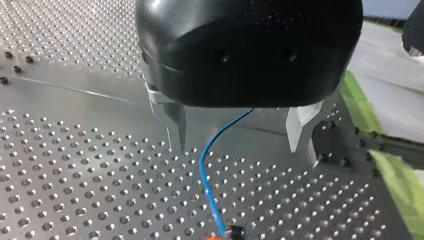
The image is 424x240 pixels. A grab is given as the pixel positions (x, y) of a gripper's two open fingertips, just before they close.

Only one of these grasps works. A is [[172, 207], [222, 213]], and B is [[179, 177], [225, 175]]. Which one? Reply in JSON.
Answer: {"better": "B", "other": "off_balance"}

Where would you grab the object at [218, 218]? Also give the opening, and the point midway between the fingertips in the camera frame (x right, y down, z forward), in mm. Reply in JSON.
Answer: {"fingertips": [[192, 170], [213, 174]], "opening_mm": 25, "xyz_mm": [-14, 48, 341]}

